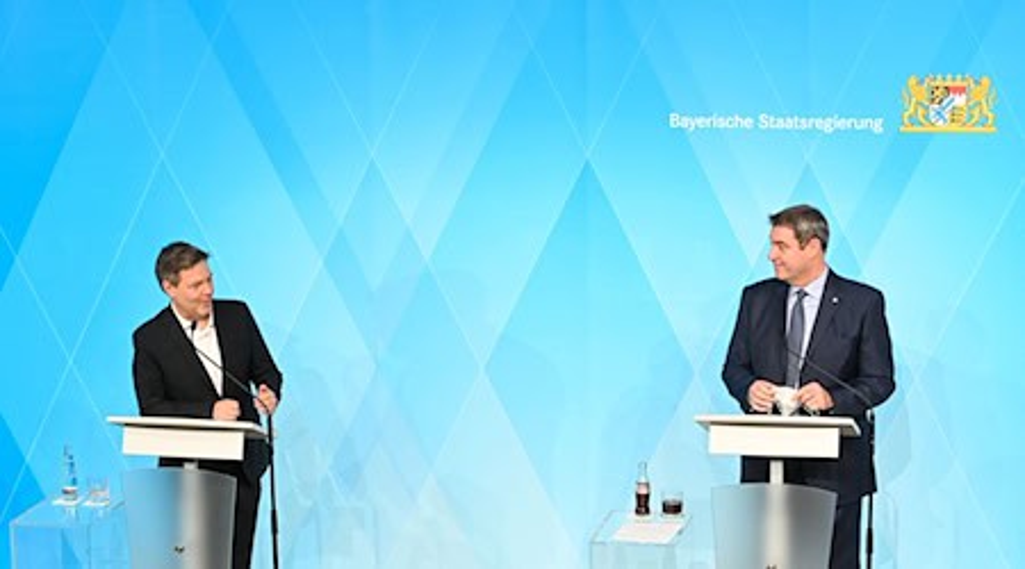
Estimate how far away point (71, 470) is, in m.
11.675
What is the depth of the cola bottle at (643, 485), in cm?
989.5
